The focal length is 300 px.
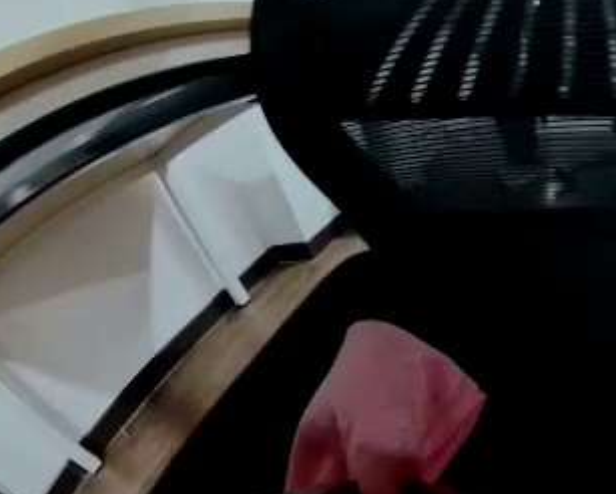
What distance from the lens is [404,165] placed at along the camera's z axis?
231mm

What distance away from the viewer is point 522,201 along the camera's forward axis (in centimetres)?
19.6

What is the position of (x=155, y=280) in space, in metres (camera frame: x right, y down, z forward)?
(-0.617, 0.110, 1.225)

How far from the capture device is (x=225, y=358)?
43.33 inches

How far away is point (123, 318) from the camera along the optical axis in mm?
1117

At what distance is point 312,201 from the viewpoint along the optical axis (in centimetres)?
158.8

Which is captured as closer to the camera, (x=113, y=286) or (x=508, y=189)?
(x=508, y=189)

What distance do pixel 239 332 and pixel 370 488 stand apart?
1.210 metres

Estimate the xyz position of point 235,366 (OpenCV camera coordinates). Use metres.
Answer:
(-0.269, 0.406, 1.031)

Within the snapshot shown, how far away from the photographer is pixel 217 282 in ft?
4.680

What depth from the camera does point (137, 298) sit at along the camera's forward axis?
1.167 m

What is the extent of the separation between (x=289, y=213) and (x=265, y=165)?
244mm

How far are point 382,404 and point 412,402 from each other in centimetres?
1.2

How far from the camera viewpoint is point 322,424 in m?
0.106

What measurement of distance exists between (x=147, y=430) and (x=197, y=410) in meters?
0.240

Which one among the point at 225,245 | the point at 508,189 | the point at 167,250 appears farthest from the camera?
the point at 225,245

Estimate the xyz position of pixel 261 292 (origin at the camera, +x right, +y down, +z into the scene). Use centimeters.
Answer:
(-22.2, 20.8, 146.4)

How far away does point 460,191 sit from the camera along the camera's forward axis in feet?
0.724

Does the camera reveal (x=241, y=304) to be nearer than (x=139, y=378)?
No

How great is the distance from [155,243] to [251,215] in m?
0.502

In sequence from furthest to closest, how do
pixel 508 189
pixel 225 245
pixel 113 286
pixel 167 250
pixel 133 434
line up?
1. pixel 225 245
2. pixel 167 250
3. pixel 113 286
4. pixel 133 434
5. pixel 508 189

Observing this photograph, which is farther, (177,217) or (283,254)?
(283,254)

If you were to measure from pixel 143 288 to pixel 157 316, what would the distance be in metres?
0.126
